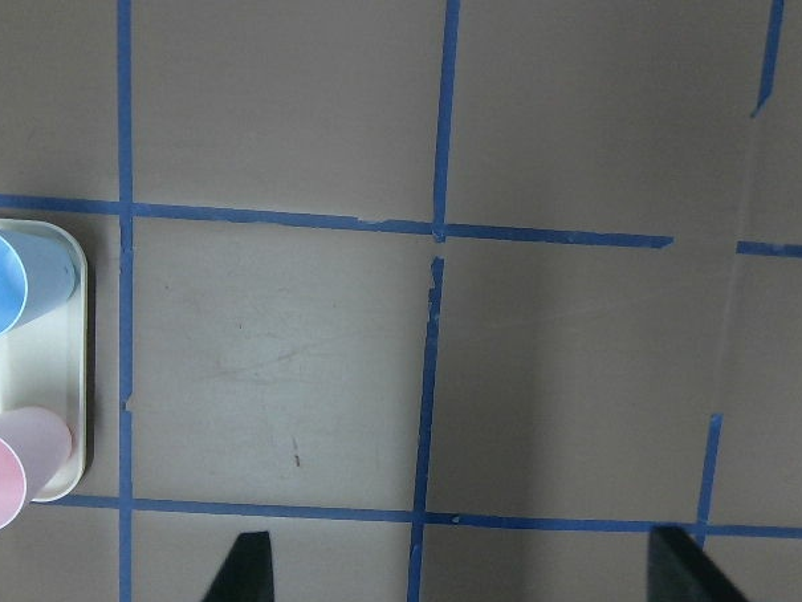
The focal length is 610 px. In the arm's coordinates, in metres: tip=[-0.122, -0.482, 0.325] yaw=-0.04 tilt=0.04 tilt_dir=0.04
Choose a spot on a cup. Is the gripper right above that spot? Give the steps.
Cup: pixel (27, 443)
Spot straight below the gripper: (412, 346)
Gap right in the image ~ -0.272 m
Gap up in the image ~ -0.051 m
Image right, in the arm's axes = (cos(yaw), sin(yaw)) = (cos(-0.04), sin(-0.04)) = (0.999, -0.040)
Image up, in the arm's axes = (-sin(yaw), cos(yaw)) = (0.040, 0.999)
Move = gap right * image right + gap up * image up = -0.272 * (0.999, -0.040) + (-0.051) * (0.040, 0.999) = (-0.274, -0.040) m
Target = tip + move = (-0.122, -0.482) + (-0.274, -0.040) = (-0.396, -0.522) m
Length of the move = sqrt((-0.274)**2 + (-0.040)**2) = 0.277 m
Lined up (within 0.02 m)? 0.277 >= 0.02, so no
